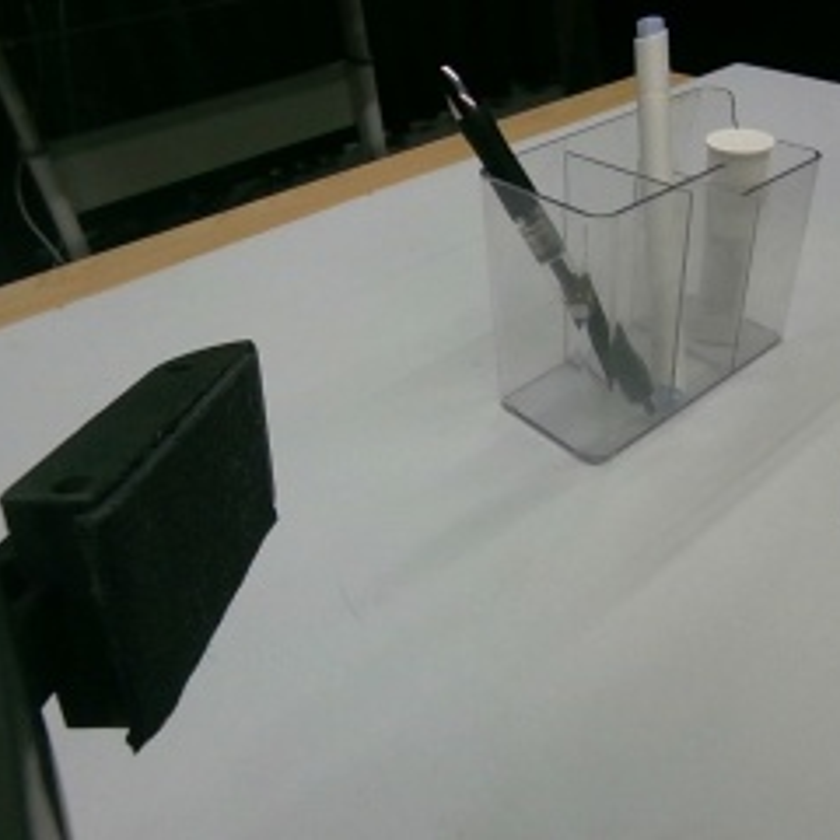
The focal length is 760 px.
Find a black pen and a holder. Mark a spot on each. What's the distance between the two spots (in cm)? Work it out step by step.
Black pen: at (624, 365), depth ~ 27.1 cm
Holder: at (684, 246), depth ~ 25.9 cm
Difference across the image ~ 4.4 cm
Depth difference = 27.1 - 25.9 = 1.2 cm
Distance = sqrt(difference across the image**2 + depth difference**2) = sqrt(4.4**2 + 1.2**2) = 4.6 cm
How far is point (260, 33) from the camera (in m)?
2.04
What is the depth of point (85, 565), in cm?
6.7
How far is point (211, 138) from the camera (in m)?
1.69
